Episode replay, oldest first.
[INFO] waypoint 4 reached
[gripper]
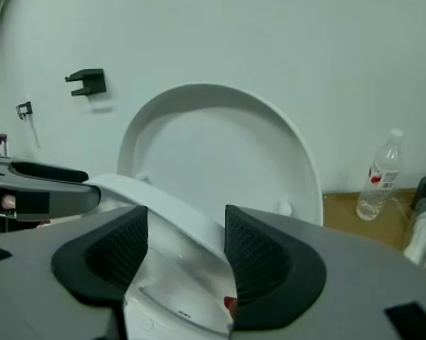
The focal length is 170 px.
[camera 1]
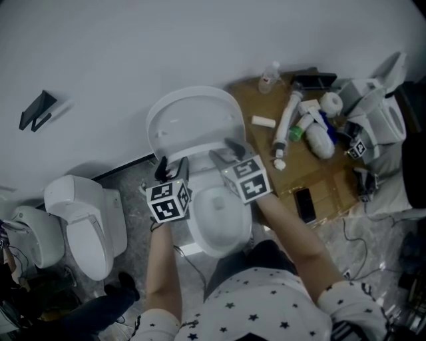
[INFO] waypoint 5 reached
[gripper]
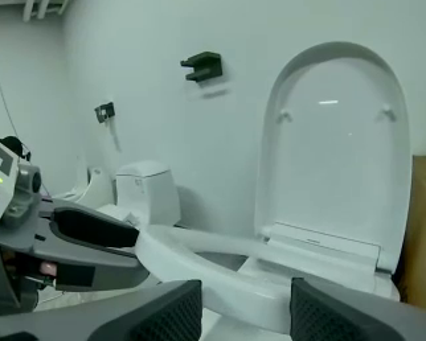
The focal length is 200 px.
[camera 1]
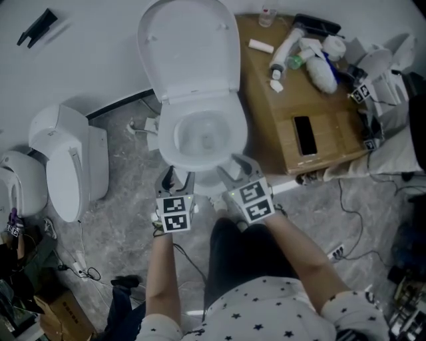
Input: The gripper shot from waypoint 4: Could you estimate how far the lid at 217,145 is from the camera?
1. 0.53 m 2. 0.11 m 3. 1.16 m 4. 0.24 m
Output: 4. 0.24 m
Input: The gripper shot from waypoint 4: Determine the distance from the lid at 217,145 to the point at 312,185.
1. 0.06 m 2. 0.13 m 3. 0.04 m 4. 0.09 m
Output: 2. 0.13 m
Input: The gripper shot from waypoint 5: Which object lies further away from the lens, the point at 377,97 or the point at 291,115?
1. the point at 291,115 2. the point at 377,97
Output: 1. the point at 291,115
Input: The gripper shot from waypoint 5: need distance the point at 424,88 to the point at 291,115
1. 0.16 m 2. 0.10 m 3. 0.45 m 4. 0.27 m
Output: 3. 0.45 m
